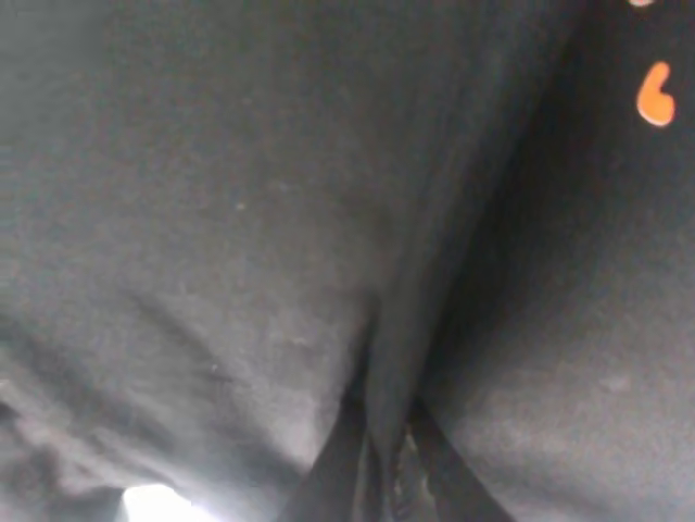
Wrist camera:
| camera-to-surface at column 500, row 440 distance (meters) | 0.12 |
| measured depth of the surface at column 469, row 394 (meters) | 0.11 |
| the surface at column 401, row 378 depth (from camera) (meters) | 0.11 |
